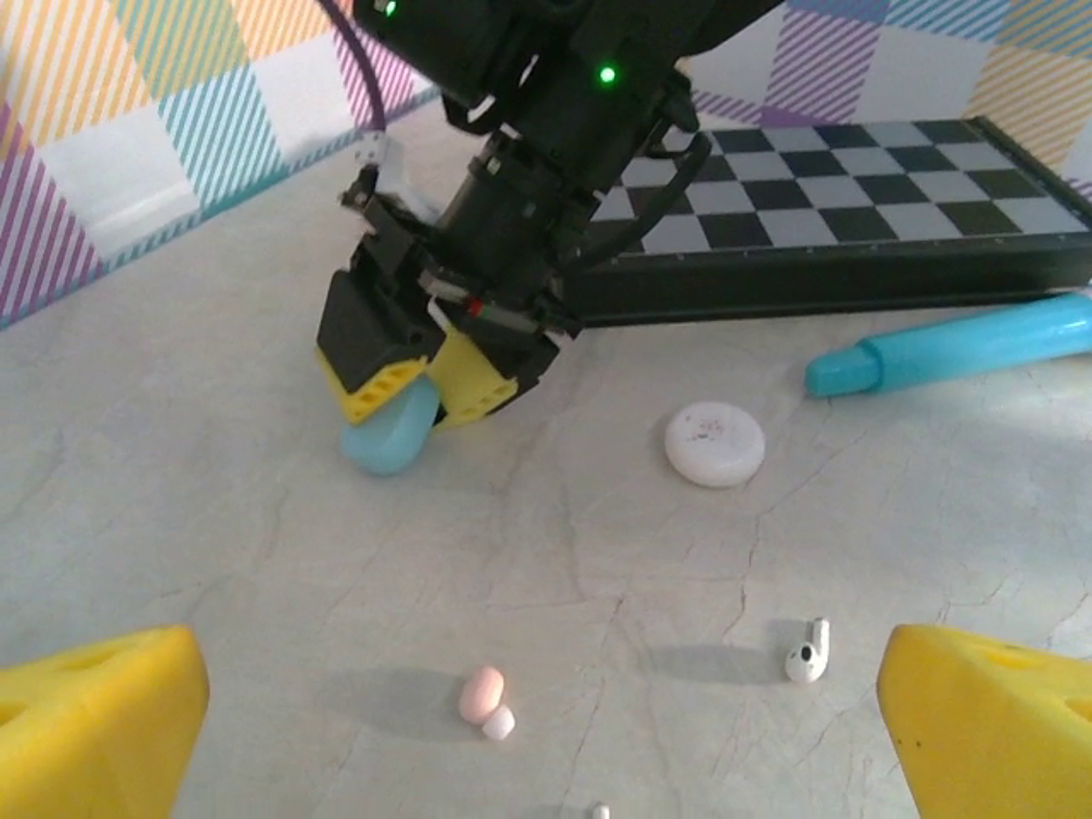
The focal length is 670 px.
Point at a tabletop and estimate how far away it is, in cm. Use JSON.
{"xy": [256, 563], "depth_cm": 31.0}
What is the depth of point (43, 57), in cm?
42.0
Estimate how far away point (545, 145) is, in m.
0.27
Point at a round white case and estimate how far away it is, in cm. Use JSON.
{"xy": [714, 444], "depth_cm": 32.9}
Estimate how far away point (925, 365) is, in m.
0.36
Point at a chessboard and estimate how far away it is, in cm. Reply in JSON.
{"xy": [819, 188], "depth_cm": 45.3}
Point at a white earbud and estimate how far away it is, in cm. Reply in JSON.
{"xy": [806, 654], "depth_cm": 27.3}
